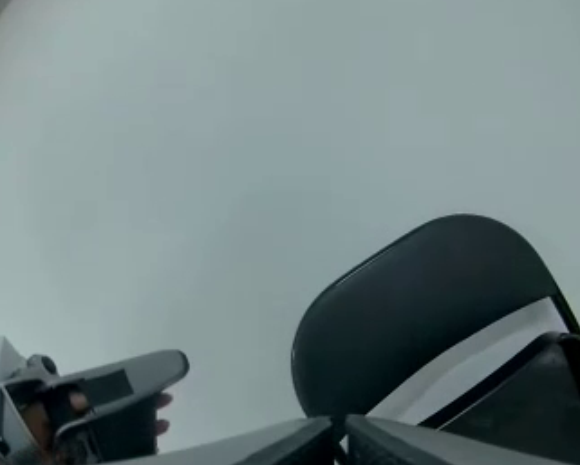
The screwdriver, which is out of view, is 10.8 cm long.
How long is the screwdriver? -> 10.8 cm
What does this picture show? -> A dark chair stands against a plain pale background, with a hand partly hidden behind a grey and black device at the lower left and gripper tips along the bottom edge.
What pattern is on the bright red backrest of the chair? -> The backrest is black and plain.
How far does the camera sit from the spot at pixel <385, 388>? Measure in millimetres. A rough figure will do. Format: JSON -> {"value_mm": 361}
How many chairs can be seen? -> One
